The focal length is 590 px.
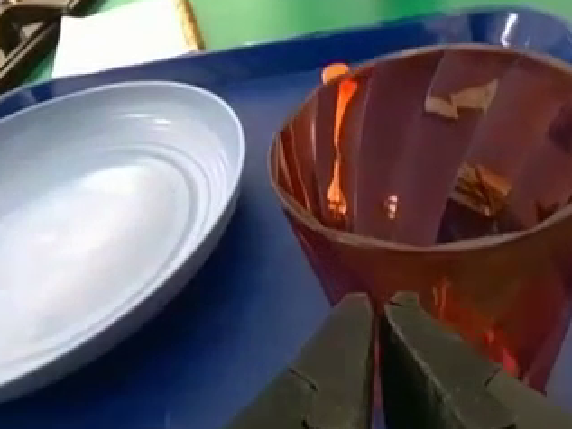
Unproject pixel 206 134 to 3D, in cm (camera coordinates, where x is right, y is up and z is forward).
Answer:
(-5.1, 5.2, 38.1)

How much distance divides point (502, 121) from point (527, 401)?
141 mm

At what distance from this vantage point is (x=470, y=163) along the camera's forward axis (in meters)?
0.199

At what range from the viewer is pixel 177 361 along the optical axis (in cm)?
27.8

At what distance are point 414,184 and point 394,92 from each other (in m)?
0.034

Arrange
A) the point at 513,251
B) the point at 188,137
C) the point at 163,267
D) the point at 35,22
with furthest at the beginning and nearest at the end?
the point at 35,22 → the point at 188,137 → the point at 163,267 → the point at 513,251

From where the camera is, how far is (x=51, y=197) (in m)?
0.393

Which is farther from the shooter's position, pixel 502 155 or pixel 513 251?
pixel 502 155

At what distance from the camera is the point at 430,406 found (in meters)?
0.068

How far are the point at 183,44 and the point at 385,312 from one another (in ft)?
1.629

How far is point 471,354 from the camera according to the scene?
0.077m

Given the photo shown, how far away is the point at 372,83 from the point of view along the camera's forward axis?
191 mm

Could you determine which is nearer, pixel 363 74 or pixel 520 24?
pixel 363 74

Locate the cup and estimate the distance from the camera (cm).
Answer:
[461,193], 20.4 cm

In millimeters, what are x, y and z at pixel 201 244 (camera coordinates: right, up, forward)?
(-39, -14, 275)

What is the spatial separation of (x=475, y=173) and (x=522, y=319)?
0.067m

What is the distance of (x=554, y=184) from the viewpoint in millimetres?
175

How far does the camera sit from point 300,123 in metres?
0.181
